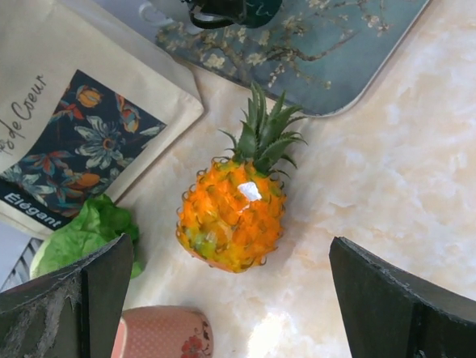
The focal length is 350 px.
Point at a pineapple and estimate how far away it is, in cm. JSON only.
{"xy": [232, 210], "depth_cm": 30.6}
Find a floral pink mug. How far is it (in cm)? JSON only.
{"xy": [161, 356], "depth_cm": 32.3}
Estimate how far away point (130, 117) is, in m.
0.467
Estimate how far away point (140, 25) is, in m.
0.618
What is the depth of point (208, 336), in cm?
37.1
